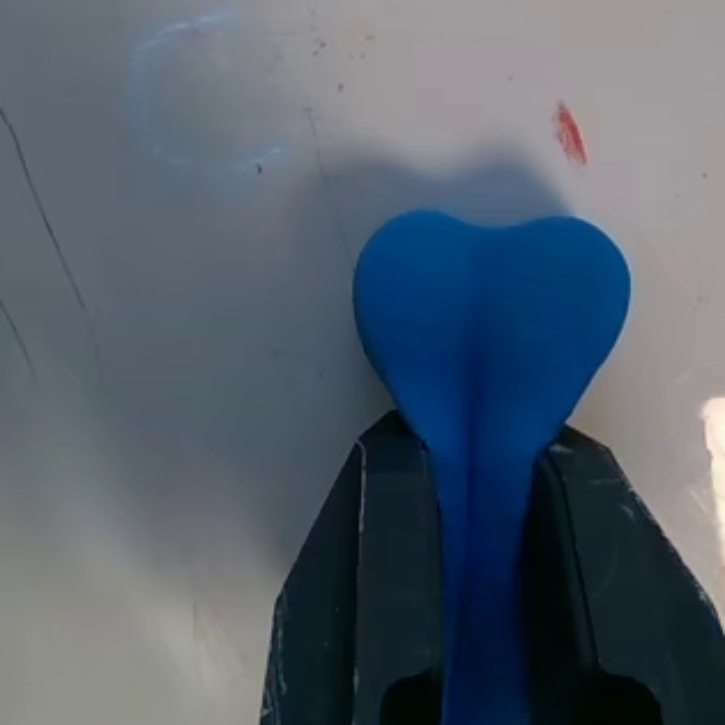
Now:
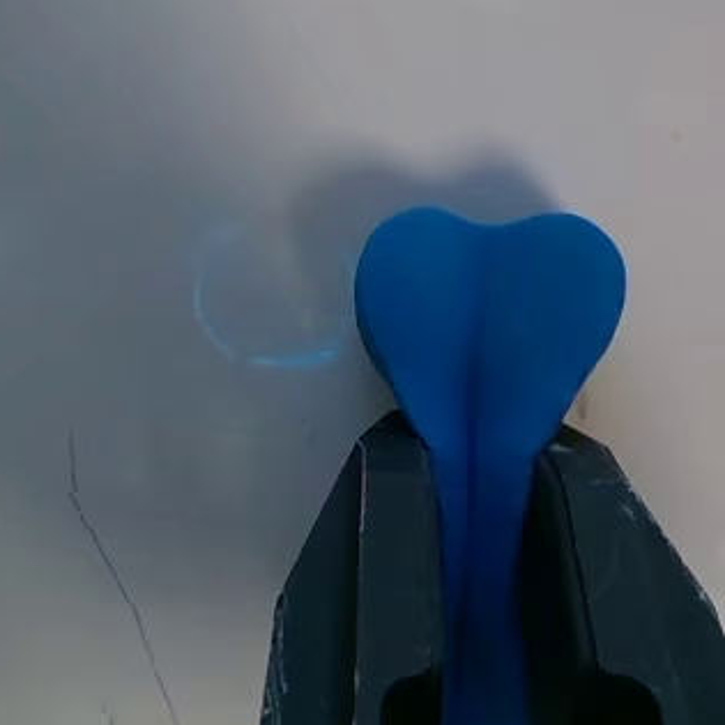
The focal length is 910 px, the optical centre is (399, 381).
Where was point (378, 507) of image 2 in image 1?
on the gripper
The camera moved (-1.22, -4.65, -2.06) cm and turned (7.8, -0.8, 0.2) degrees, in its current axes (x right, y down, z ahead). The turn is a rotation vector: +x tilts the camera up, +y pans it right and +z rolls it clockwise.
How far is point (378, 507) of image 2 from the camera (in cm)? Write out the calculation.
Match in image 1: it moves with the camera, so can't triangulate
Estimated depth ≈ 9.6 cm
